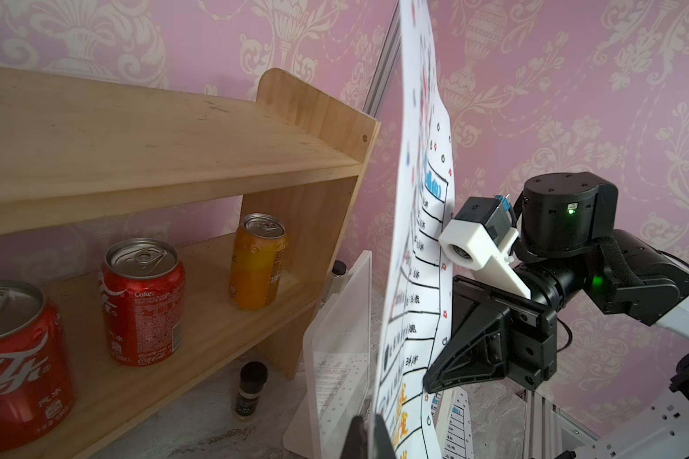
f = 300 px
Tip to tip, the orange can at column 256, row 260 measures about 12.3cm.
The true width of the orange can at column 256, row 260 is 6.1cm.
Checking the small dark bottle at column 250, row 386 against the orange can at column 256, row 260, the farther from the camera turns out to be the small dark bottle.
